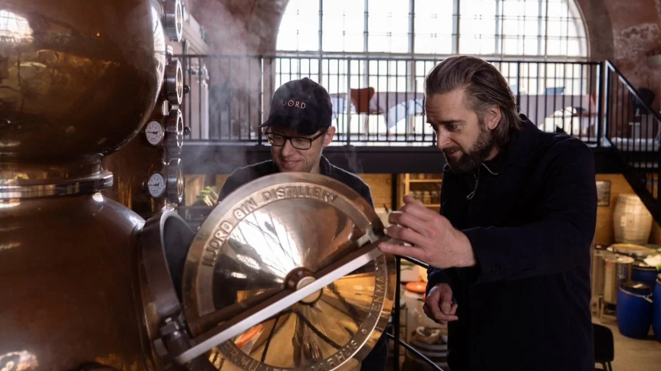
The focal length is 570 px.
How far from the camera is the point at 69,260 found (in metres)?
0.59

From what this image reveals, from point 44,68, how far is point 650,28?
1213 cm

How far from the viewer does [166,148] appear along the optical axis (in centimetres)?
267

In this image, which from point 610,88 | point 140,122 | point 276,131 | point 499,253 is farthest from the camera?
point 610,88

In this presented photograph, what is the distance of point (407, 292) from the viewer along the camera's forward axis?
591cm

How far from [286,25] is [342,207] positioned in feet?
33.9

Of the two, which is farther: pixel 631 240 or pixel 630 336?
pixel 631 240

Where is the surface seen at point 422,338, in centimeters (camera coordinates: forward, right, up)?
(531, 86, -143)

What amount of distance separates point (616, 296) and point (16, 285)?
831 cm

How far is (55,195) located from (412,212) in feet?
1.38

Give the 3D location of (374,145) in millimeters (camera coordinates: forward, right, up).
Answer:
(6414, 500, 457)

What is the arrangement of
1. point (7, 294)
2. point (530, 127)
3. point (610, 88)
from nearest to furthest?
point (7, 294) → point (530, 127) → point (610, 88)

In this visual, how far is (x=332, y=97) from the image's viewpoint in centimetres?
850

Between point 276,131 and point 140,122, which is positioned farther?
point 276,131

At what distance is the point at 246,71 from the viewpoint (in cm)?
934

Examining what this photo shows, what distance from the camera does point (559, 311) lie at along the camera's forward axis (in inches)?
53.4

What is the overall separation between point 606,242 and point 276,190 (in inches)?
440

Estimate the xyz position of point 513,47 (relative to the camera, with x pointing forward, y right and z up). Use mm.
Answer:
(11508, 3705, 2803)

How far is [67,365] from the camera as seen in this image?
559mm

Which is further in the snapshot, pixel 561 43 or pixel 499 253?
pixel 561 43

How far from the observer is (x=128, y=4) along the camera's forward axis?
23.8 inches

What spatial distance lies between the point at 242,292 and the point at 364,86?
1026cm

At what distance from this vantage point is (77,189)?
2.08 ft
